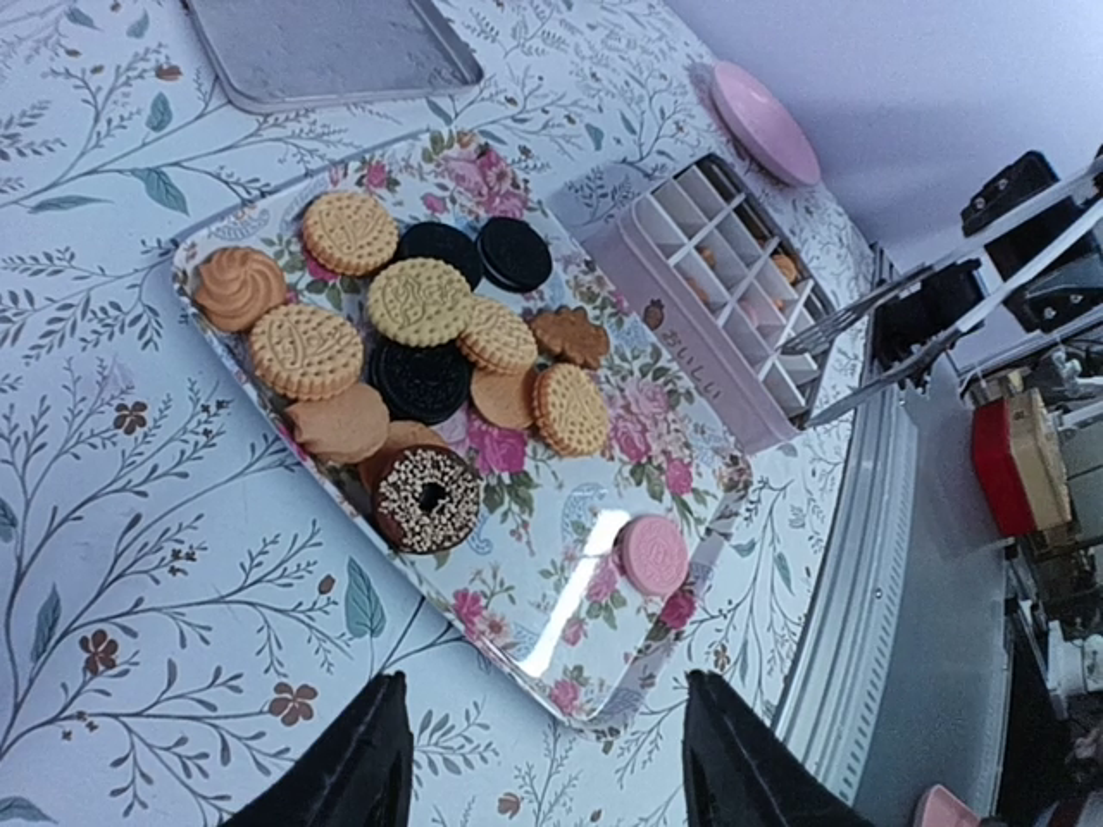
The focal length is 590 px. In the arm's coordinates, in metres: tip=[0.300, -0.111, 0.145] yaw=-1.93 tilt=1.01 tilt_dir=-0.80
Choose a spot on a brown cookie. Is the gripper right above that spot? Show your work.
Brown cookie: pixel (564, 335)
Spot straight below the gripper: (341, 669)
Gap right in the image ≈ 0.099 m
Gap up in the image ≈ 0.173 m
Image right, in the arm's axes = (cos(yaw), sin(yaw)) = (cos(-1.93), sin(-1.93)) = (-0.352, -0.936)
Image up, in the arm's axes = (-sin(yaw), cos(yaw)) = (0.936, -0.352)
Move = gap right * image right + gap up * image up = 0.099 * (-0.352, -0.936) + 0.173 * (0.936, -0.352) = (0.127, -0.154) m
Target = tip + move = (0.300, -0.111) + (0.127, -0.154) = (0.427, -0.265) m
Distance to move = sqrt(0.127^2 + (-0.154)^2) = 0.200 m
Lined up (within 0.02 m)? 0.200 >= 0.02, so no
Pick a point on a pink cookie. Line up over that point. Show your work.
Pink cookie: pixel (652, 547)
Spot straight below the gripper: (341, 669)
Gap right in the image ≈ 0.159 m
Gap up in the image ≈ 0.066 m
Image right, in the arm's axes = (cos(yaw), sin(yaw)) = (cos(-1.93), sin(-1.93)) = (-0.352, -0.936)
Image up, in the arm's axes = (-sin(yaw), cos(yaw)) = (0.936, -0.352)
Move = gap right * image right + gap up * image up = 0.159 * (-0.352, -0.936) + 0.066 * (0.936, -0.352) = (0.006, -0.172) m
Target = tip + move = (0.300, -0.111) + (0.006, -0.172) = (0.306, -0.283) m
Distance to move = sqrt(0.006^2 + (-0.172)^2) = 0.172 m
Lined up before the move (within 0.02 m)? 0.172 >= 0.02, so no
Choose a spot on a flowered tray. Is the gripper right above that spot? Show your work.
Flowered tray: pixel (538, 593)
Spot straight below the gripper: (341, 669)
Gap right in the image ≈ 0.090 m
Gap up in the image ≈ 0.038 m
Image right, in the arm's axes = (cos(yaw), sin(yaw)) = (cos(-1.93), sin(-1.93)) = (-0.352, -0.936)
Image up, in the arm's axes = (-sin(yaw), cos(yaw)) = (0.936, -0.352)
Move = gap right * image right + gap up * image up = 0.090 * (-0.352, -0.936) + 0.038 * (0.936, -0.352) = (0.004, -0.098) m
Target = tip + move = (0.300, -0.111) + (0.004, -0.098) = (0.304, -0.209) m
Distance to move = sqrt(0.004^2 + (-0.098)^2) = 0.098 m
Lined up (within 0.02 m)? 0.098 >= 0.02, so no
